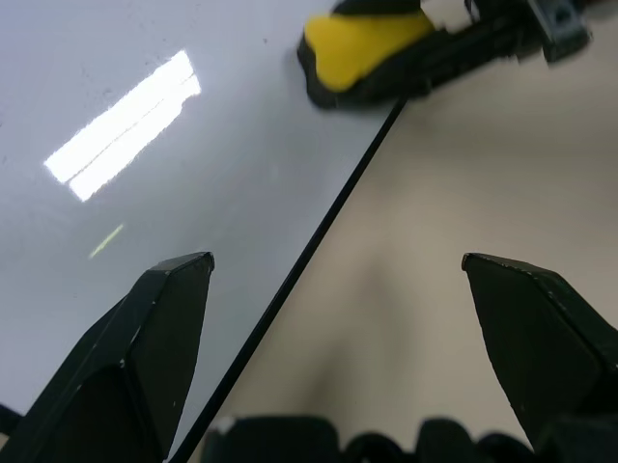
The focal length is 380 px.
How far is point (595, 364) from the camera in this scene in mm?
61

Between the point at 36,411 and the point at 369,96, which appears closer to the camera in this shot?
the point at 36,411

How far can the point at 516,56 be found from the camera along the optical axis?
0.527 feet

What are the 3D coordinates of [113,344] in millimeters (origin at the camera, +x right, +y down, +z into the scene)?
(-31, 18, 60)

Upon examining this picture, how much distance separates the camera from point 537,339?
0.073 m

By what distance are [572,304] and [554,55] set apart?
0.395 ft

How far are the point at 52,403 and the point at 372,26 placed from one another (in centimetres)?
17.3

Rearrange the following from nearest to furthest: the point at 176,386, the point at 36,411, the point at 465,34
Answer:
the point at 36,411
the point at 176,386
the point at 465,34

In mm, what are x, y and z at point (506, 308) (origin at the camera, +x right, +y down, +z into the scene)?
(44, 17, 84)

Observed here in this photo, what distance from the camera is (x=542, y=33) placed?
0.145 metres

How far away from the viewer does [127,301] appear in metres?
0.068

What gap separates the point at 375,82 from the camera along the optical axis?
160 mm

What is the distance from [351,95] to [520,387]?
13.2 cm

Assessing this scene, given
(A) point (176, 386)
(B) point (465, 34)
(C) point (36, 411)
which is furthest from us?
(B) point (465, 34)

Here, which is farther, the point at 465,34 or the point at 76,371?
the point at 465,34

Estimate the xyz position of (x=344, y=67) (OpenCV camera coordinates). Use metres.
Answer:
(0.015, -0.070, 0.160)

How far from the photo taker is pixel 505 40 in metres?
0.152

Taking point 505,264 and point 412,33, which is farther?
point 412,33

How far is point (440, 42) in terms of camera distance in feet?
0.498

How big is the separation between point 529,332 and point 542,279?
11 millimetres

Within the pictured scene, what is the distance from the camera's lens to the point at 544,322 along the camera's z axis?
71 mm

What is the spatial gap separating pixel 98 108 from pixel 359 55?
0.106m

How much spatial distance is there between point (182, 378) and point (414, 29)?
6.73 inches
